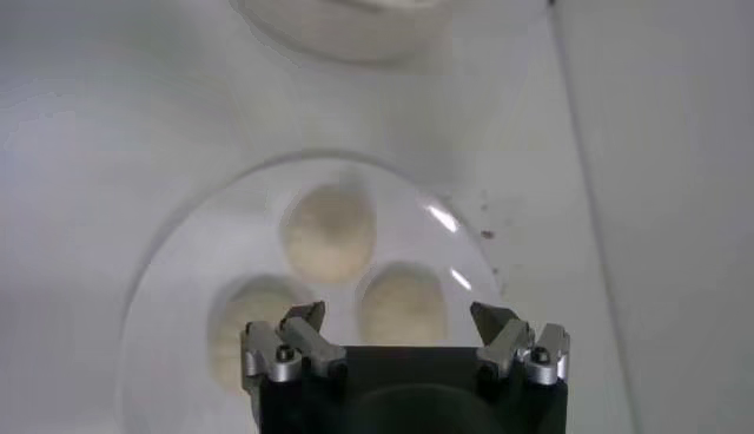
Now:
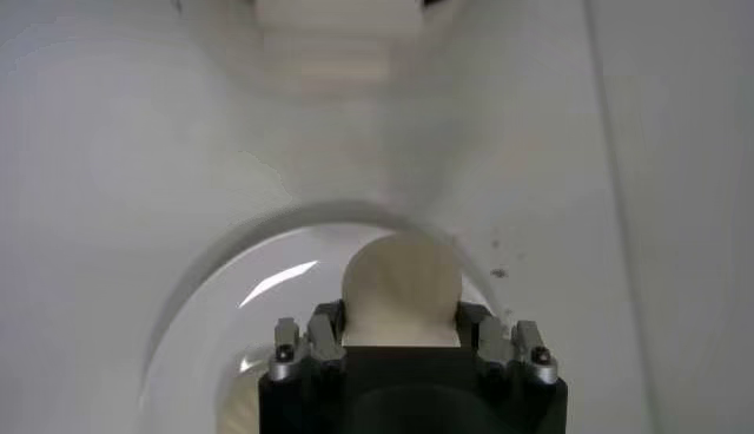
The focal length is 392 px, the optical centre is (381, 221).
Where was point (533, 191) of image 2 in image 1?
[514, 171]
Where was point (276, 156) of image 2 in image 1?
[285, 104]
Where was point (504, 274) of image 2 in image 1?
[493, 235]
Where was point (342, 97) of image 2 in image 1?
[348, 65]
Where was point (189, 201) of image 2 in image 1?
[196, 130]
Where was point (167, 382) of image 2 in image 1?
[157, 299]
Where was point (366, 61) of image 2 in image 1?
[374, 35]
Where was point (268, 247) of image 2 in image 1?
[275, 176]
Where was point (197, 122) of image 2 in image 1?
[212, 62]
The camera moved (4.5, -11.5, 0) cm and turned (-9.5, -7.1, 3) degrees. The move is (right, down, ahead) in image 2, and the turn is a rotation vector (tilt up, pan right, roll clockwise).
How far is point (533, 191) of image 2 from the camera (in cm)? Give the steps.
Match in image 1: (514, 171)
Lens distortion: small
Corrected for the turn = (514, 171) rotated by (9.5, 7.1, -3) degrees = (573, 89)
Parallax in y = 89 - 191 = -102 px
Pixels from centre = 89 - 221 = -132 px
Depth = (focal length * move down - pixels from centre * move ahead) / parallax = (392 * (-11.5) - (-132) * 0) / (-102) = (-4508 - 0) / (-102) = -4508 / (-102) = 44.2 cm
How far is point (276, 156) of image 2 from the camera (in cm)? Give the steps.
Match in image 1: (285, 104)
Lens distortion: small
Corrected for the turn = (285, 104) rotated by (9.5, 7.1, -3) degrees = (323, 37)
Parallax in y = 37 - 156 = -119 px
Pixels from centre = 37 - 221 = -184 px
Depth = (focal length * move down - pixels from centre * move ahead) / parallax = (392 * (-11.5) - (-184) * 0) / (-119) = (-4508 - 0) / (-119) = -4508 / (-119) = 37.9 cm
